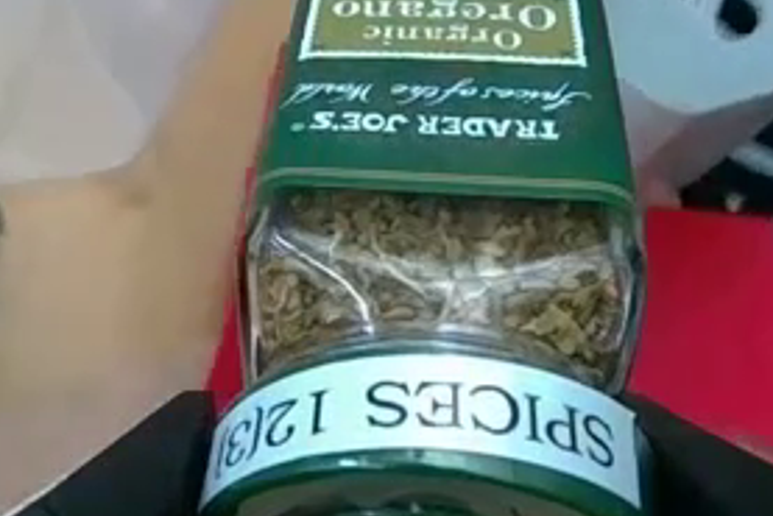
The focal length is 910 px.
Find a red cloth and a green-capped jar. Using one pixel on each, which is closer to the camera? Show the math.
Red cloth: at (726, 347), depth ≈ 32.7 cm
Green-capped jar: at (422, 489), depth ≈ 7.3 cm
Comparison: 7.3 < 32.7
Answer: green-capped jar
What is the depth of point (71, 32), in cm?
21.0
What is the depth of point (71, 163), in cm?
25.3
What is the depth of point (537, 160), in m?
0.094
